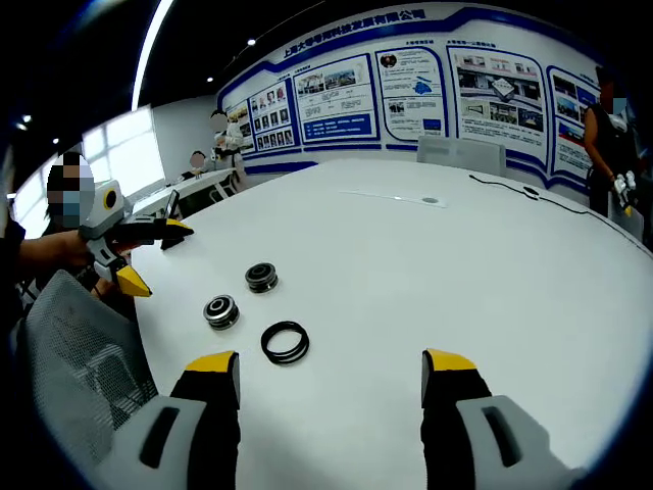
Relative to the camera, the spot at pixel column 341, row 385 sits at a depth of 0.5 ft.
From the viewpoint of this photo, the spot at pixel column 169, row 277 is 1.1 ft away.
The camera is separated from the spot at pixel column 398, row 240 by 1.1 ft.
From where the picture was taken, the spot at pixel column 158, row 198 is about 4.8 ft away.
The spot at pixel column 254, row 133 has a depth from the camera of 10.3 ft.
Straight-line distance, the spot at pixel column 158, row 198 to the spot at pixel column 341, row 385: 7.0 ft.
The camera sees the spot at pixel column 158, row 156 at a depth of 9.1 ft.
